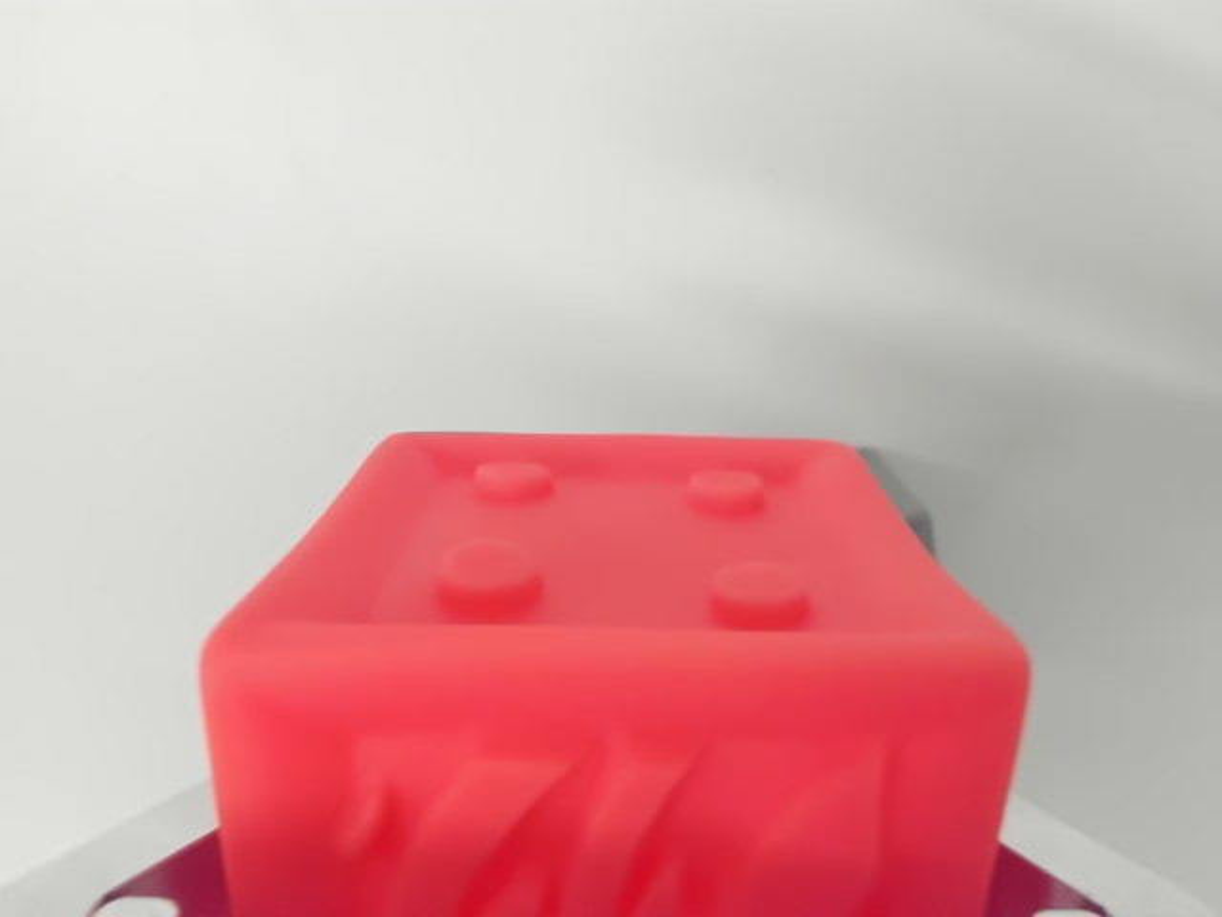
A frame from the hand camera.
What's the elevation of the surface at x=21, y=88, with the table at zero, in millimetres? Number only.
0

